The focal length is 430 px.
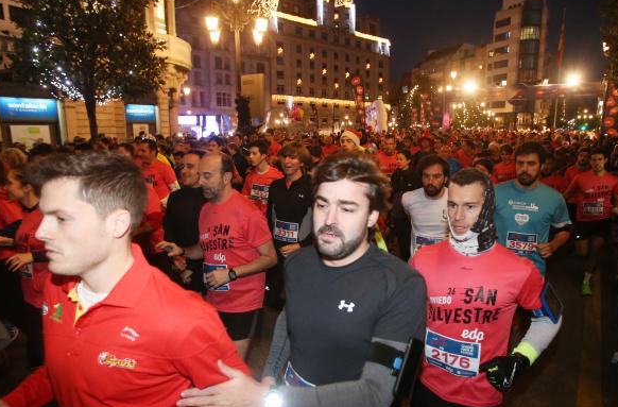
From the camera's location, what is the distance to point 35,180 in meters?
1.85

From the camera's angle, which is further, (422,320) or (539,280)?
(539,280)

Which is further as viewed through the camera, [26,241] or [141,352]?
[26,241]

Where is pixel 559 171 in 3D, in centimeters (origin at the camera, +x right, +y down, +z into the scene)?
(648, -81, 1115)

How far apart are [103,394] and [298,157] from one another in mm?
4681

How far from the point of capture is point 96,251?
5.86ft

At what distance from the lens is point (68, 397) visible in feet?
6.01

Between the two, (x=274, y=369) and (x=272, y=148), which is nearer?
(x=274, y=369)

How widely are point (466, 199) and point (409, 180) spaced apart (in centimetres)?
564

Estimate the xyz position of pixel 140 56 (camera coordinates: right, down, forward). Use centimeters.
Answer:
(-545, -472, 1425)

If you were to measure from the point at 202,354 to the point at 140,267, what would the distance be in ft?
1.58

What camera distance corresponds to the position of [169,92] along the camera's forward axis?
31.1 metres

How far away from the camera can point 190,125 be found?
6022cm

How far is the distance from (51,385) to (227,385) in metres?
1.08

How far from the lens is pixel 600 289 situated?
7364 millimetres

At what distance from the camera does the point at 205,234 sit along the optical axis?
4193 mm

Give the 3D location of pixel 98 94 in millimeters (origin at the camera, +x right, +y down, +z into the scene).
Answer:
(-6853, -3528, 14230)

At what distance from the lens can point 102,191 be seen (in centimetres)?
182

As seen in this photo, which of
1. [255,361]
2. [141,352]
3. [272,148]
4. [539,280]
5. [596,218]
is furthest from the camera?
[272,148]

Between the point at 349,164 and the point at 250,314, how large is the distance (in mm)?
2477

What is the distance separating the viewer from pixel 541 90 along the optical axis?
1482 inches

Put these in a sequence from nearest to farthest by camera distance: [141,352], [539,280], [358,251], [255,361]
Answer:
[141,352], [358,251], [539,280], [255,361]

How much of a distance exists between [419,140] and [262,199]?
350 inches
